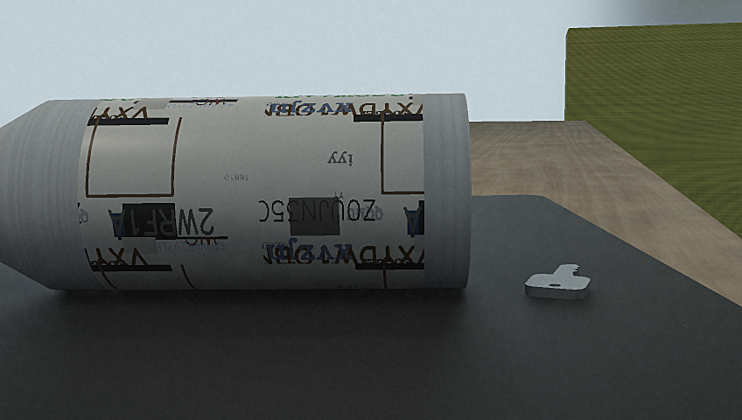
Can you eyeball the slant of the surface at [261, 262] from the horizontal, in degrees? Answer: 57
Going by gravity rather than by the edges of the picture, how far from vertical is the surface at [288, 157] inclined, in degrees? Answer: 28
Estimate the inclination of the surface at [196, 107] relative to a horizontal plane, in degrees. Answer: 24
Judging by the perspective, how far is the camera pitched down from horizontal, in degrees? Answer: 8
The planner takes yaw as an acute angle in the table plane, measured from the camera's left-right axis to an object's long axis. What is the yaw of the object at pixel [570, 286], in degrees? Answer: 67
